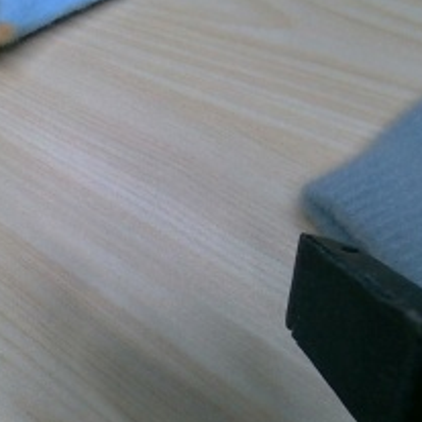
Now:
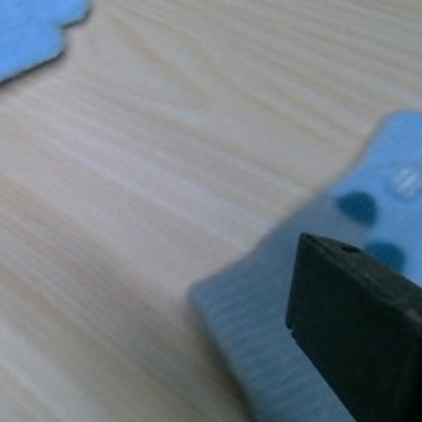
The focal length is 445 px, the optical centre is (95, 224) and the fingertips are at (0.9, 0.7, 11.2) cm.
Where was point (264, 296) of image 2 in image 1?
[399, 183]
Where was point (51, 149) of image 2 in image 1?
[126, 74]
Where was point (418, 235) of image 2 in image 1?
out of view
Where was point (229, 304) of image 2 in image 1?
[360, 192]
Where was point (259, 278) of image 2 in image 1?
[390, 166]
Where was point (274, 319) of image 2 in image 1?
[415, 206]
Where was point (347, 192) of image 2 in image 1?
out of view
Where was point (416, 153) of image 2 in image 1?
out of view
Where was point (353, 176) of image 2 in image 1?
out of view
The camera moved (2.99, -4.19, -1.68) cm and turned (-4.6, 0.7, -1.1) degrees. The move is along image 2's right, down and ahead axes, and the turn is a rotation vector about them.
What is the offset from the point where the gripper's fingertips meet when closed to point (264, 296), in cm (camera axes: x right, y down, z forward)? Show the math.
In image 1: (399, 183)
Lens distortion: small
Corrected for the turn = (399, 183) rotated by (4.6, -0.7, 1.1) degrees = (395, 153)
Disparity in y = 153 - 296 = -143 px
Pixels from centre = 153 - 224 = -71 px
Depth = (focal length × move down - pixels from centre × move ahead) / disparity = (445 × (-4.19) - (-71) × (-1.68)) / (-143) = (-1864.55 - 119.28) / (-143) = -1983.83 / (-143) = 13.9 cm
Right of the camera = (x - centre x) × depth / focal length = (264 - 95) × 13.9 / 445 = 5.3 cm
Down from the camera = (y - centre y) × depth / focal length = (296 - 224) × 13.9 / 445 = 2.2 cm
Offset = (right, down, depth) - fingertips = (5.3, 2.2, 13.9) - (0.9, 0.7, 11.2) = (4.4, 1.5, 2.7) cm
Would the fingertips close on that exact spot? no
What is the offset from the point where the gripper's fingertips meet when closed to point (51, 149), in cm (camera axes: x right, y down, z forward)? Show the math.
In image 1: (126, 74)
Lens distortion: small
Corrected for the turn = (126, 74) rotated by (4.6, -0.7, 1.1) degrees = (125, 34)
Disparity in y = 34 - 149 = -115 px
Pixels from centre = 34 - 224 = -190 px
Depth = (focal length × move down - pixels from centre × move ahead) / disparity = (445 × (-4.19) - (-190) × (-1.68)) / (-115) = (-1864.55 - 319.2) / (-115) = -2183.75 / (-115) = 19.0 cm
Right of the camera = (x - centre x) × depth / focal length = (51 - 95) × 19.0 / 445 = -1.9 cm
Down from the camera = (y - centre y) × depth / focal length = (149 - 224) × 19.0 / 445 = -3.2 cm
Offset = (right, down, depth) - fingertips = (-1.9, -3.2, 19.0) - (0.9, 0.7, 11.2) = (-2.8, -3.9, 7.8) cm
Would the fingertips close on that exact spot? no
